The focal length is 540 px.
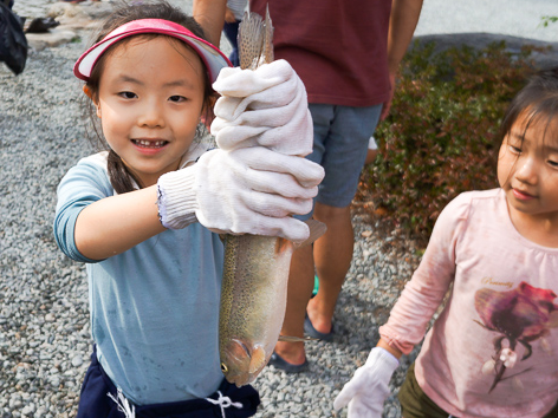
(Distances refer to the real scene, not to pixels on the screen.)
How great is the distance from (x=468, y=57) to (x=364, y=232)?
235 cm

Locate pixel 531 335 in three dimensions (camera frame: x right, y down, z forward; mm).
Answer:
(793, 405, 1870)

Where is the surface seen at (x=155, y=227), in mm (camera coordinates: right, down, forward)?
(-283, 42, 1214)

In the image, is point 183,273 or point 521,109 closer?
point 183,273

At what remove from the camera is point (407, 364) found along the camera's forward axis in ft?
10.2

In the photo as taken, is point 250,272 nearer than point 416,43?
Yes

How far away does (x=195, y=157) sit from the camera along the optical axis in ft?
5.05

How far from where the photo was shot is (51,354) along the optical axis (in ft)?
9.75

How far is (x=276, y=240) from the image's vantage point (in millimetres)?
1205

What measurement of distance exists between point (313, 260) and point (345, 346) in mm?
638

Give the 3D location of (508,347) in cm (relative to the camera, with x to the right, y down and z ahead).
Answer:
(74, 45, 190)

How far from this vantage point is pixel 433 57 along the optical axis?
578cm

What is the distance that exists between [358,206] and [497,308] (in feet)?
9.20

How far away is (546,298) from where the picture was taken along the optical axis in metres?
1.83

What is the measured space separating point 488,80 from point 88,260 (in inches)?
171

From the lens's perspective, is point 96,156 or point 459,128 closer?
point 96,156

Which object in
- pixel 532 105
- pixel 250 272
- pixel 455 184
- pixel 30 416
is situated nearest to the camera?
pixel 250 272

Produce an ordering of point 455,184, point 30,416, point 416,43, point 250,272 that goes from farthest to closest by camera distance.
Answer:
point 416,43 → point 455,184 → point 30,416 → point 250,272

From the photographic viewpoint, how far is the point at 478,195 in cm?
199

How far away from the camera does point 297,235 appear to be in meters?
1.18

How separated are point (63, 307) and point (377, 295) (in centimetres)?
206

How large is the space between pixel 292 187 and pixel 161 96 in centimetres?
43

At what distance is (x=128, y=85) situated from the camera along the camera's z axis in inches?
50.6
